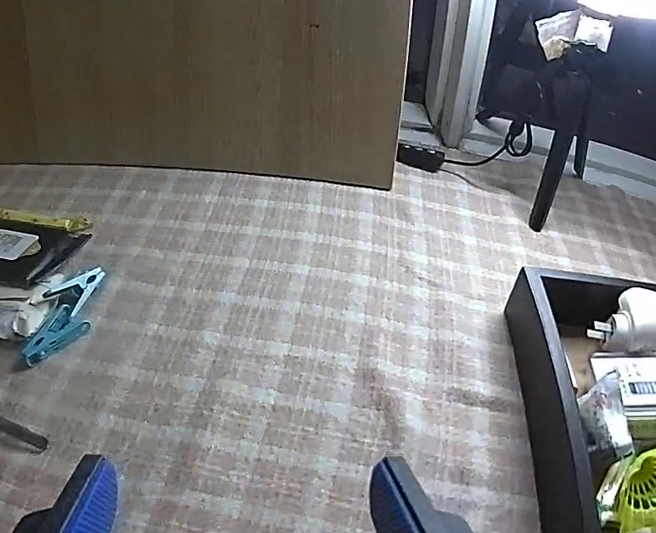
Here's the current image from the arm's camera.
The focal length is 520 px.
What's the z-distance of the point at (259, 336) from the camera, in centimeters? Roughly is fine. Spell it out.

Thirty-four centimetres

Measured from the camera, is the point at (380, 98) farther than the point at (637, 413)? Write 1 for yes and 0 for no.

1

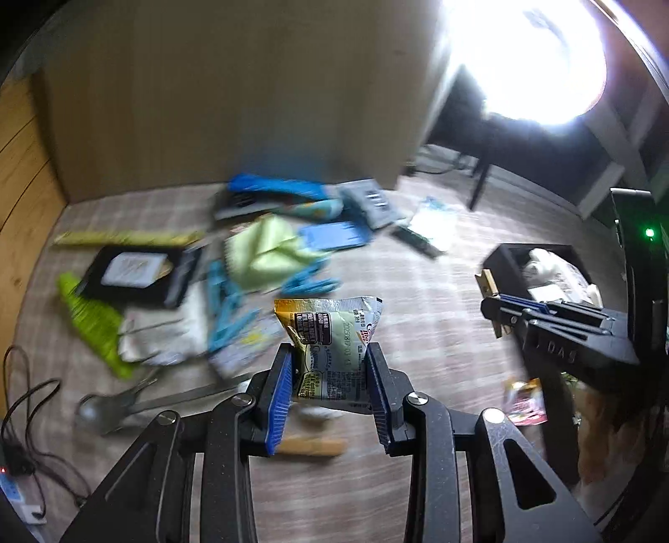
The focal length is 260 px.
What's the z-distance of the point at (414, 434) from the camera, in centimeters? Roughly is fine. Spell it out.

Six centimetres

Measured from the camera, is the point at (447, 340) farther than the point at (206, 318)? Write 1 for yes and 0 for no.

1

